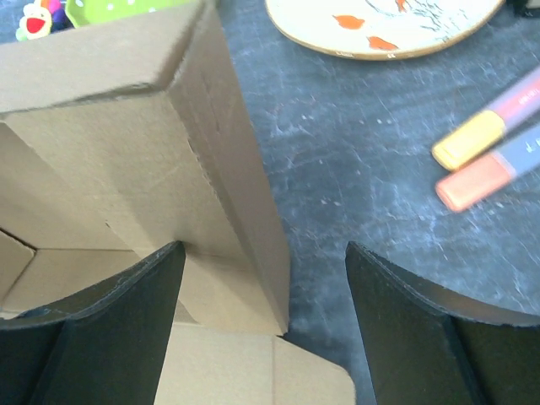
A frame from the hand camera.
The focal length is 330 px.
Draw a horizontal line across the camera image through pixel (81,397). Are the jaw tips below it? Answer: No.
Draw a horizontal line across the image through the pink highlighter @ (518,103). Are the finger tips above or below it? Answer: In the image, the finger tips are below the pink highlighter @ (518,103).
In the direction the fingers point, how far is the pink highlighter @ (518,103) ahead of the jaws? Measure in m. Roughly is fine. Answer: It's 0.11 metres.
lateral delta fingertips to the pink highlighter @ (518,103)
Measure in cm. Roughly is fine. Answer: 17 centimetres to the right, more or less.
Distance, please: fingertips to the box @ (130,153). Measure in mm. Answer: Roughly 71 millimetres.
